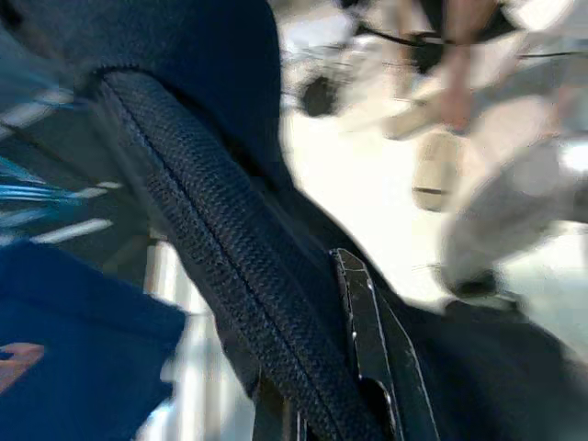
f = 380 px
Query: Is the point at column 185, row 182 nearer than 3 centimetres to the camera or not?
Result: no
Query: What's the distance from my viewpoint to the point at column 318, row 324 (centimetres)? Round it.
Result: 6 centimetres
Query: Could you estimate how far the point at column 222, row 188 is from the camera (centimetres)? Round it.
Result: 7 centimetres
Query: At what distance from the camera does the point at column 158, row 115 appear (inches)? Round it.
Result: 3 inches
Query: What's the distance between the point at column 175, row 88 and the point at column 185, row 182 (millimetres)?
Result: 28 millimetres
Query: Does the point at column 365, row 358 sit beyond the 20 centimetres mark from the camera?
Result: no
